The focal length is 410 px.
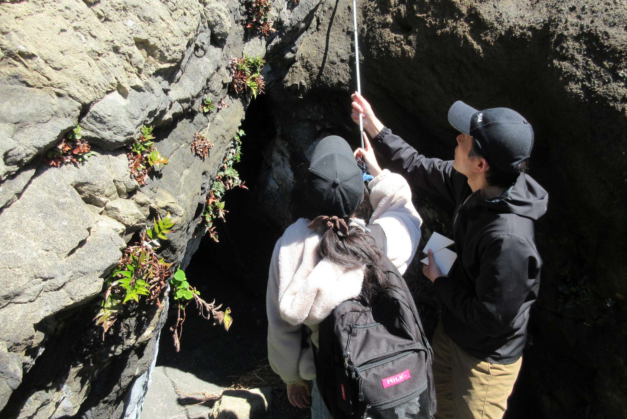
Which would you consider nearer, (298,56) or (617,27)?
(617,27)

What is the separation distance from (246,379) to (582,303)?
3580 mm

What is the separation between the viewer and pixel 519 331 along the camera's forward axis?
2516 millimetres

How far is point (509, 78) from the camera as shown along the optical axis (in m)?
3.22

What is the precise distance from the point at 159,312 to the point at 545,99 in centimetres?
325

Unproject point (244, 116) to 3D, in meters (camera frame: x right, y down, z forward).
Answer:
(-0.64, -0.86, 3.81)

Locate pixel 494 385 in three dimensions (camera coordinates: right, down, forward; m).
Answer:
(1.13, 1.10, 2.58)

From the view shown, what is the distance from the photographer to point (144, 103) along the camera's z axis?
2.43 metres

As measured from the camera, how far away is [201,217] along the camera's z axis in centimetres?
351

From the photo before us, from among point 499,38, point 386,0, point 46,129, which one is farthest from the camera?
point 386,0

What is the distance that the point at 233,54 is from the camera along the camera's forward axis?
3.48 m

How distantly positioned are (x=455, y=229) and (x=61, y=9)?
246 cm

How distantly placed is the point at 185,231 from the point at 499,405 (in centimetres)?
240

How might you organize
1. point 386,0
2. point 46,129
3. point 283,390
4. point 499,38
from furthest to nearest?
point 283,390 > point 386,0 > point 499,38 > point 46,129

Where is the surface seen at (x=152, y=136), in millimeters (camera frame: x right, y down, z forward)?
(-1020, -466, 2621)

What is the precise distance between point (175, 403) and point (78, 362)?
2334mm

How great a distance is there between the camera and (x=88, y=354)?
254cm

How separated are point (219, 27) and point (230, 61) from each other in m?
0.41

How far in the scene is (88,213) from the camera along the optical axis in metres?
2.17

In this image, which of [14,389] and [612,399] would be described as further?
[612,399]

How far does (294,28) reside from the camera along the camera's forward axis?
13.0ft

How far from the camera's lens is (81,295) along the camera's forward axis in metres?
2.10

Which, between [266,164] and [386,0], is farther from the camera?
[266,164]
